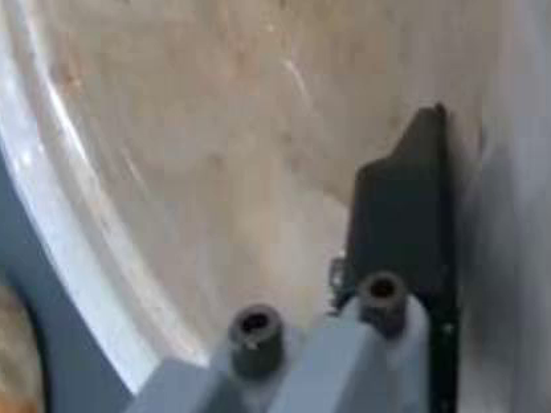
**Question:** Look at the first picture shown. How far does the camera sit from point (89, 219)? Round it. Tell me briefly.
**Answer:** Roughly 17 centimeters.

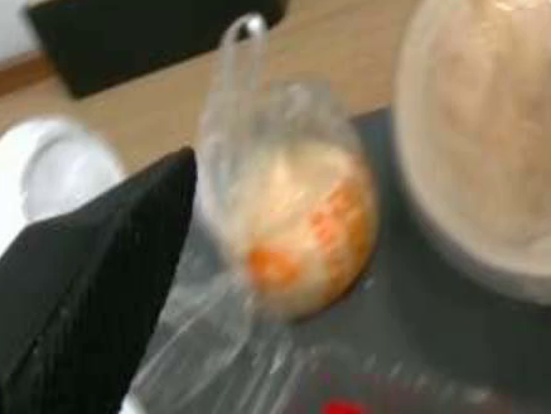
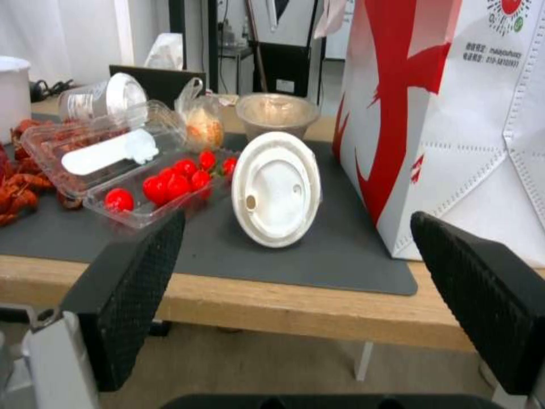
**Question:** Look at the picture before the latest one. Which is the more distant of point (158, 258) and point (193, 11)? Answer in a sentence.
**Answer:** Point (193, 11) sits farther back.

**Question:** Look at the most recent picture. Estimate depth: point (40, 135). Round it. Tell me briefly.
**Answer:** 34 centimeters.

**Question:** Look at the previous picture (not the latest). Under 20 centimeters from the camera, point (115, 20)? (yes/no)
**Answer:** no

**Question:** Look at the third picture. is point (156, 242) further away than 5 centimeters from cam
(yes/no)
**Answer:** yes

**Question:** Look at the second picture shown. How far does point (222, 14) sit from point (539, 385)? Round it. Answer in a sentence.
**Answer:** They're about 40 centimeters apart.

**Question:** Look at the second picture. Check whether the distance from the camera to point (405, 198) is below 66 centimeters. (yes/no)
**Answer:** yes

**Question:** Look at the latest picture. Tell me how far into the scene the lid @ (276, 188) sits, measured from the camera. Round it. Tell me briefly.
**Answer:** Looks like 29 centimeters.

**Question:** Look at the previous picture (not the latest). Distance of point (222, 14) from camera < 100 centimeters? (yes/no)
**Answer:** yes

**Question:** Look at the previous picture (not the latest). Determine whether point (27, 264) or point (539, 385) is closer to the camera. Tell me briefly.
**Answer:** Going with point (27, 264).

